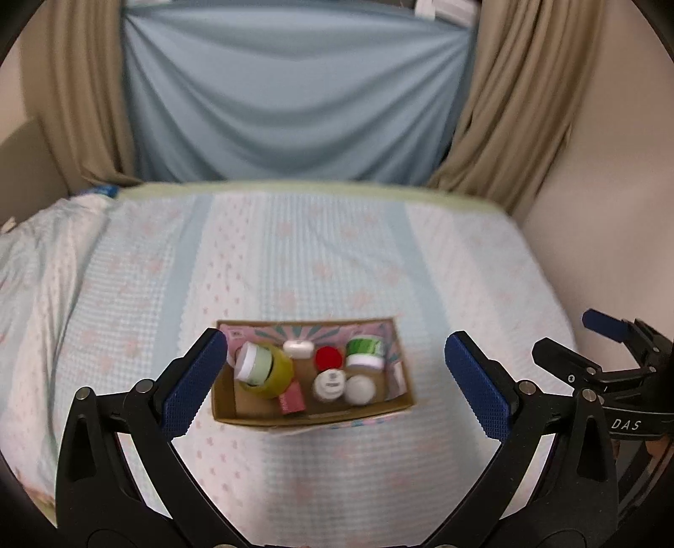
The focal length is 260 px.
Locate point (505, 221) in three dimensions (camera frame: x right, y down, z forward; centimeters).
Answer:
(64.6, -15.4, 83.7)

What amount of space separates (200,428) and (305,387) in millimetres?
209

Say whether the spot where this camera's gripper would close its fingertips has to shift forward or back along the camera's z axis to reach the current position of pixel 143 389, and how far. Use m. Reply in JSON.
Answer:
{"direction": "back", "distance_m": 0.069}

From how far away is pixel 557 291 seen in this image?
730 millimetres

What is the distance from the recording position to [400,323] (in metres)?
0.533

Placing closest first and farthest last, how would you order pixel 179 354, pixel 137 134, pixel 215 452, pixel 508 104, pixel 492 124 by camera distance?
pixel 215 452, pixel 179 354, pixel 508 104, pixel 492 124, pixel 137 134

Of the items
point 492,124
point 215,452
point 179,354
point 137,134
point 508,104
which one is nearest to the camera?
point 215,452

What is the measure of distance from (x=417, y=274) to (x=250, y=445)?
525 millimetres

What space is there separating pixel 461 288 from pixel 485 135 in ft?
1.725

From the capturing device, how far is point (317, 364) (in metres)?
0.423

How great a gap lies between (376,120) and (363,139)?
0.093 meters

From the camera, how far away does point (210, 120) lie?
0.766 m

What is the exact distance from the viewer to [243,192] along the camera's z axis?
0.719 m

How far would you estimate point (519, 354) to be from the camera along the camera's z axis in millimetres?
504

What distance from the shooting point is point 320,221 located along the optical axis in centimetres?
68.9

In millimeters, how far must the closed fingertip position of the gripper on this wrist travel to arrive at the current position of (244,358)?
279

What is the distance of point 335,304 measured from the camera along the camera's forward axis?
1.778ft

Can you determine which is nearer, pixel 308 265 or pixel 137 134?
pixel 308 265

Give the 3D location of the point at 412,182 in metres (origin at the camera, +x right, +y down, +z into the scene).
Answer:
(0.335, -0.352, 1.081)

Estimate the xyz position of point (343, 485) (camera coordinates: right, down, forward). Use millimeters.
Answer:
(11, 366, 308)

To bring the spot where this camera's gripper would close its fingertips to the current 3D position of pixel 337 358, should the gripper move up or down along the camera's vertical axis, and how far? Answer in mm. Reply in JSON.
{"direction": "down", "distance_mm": 133}

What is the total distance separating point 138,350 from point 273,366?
11.98 inches

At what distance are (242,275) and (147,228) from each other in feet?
1.134

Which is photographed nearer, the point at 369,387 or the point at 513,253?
the point at 369,387

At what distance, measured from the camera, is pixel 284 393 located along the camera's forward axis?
373 mm

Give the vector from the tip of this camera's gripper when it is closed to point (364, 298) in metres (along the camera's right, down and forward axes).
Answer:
(0.061, 0.044, 0.430)

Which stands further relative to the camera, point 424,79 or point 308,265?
point 424,79
